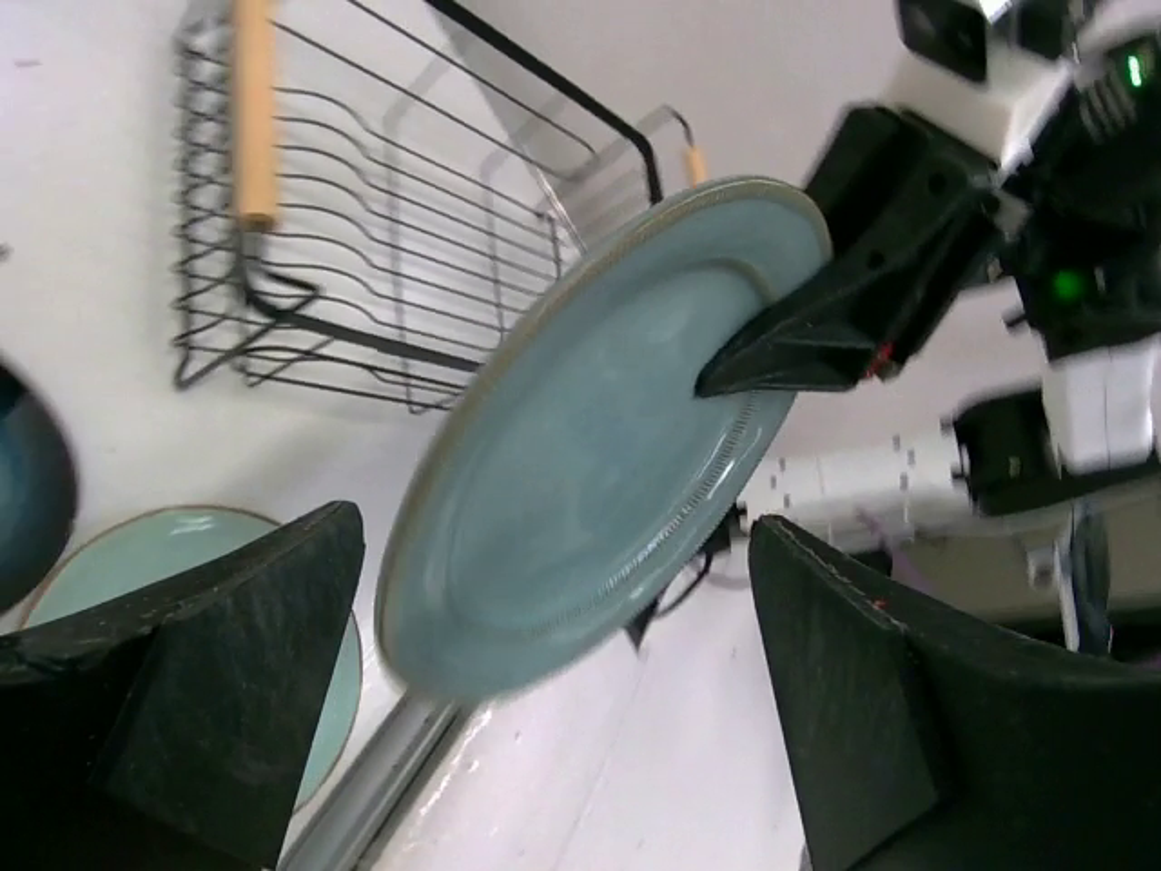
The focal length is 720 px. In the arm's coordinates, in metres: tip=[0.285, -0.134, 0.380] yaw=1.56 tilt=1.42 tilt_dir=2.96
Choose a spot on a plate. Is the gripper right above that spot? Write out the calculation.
Plate: at (599, 438)
Going straight down, the gripper lands at: (61, 678)
Error right in the image ≈ 0.079 m
Error up in the image ≈ 0.068 m
Image right, in the arm's axes = (cos(yaw), sin(yaw)) = (cos(1.56), sin(1.56)) = (0.011, 1.000)
Image up, in the arm's axes = (-sin(yaw), cos(yaw)) = (-1.000, 0.011)
Move = error right × image right + error up × image up = 0.079 × (0.011, 1.000) + 0.068 × (-1.000, 0.011) = (-0.067, 0.080) m
Goal = tip + move = (0.285, -0.134) + (-0.067, 0.080) = (0.218, -0.054) m
Length of the move = √((-0.067)² + 0.080²) = 0.104 m
Lined up (within 0.02 m)? 0.104 ≥ 0.02, so no
